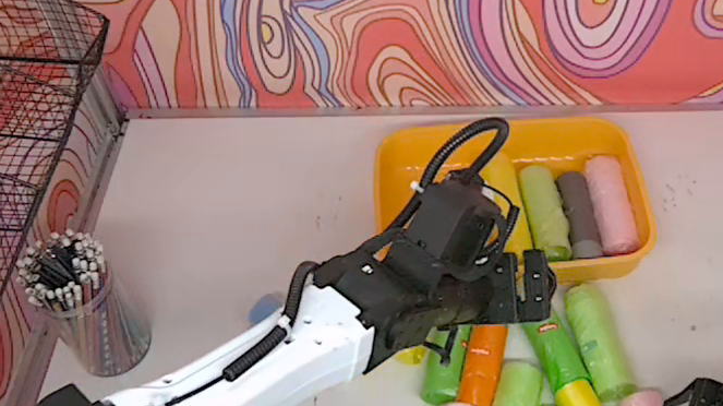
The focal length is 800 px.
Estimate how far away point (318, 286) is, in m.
0.576
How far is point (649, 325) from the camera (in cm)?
99.2
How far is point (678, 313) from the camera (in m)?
1.009
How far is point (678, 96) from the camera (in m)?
1.258
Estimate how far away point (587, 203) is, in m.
1.070
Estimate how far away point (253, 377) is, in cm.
50.4
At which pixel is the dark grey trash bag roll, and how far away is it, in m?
(576, 201), 1.068 m
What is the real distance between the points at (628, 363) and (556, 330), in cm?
9.4
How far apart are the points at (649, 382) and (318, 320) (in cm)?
52.0
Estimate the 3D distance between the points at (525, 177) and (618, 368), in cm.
29.3
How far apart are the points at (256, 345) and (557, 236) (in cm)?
57.1
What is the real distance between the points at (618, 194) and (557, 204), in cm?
8.8
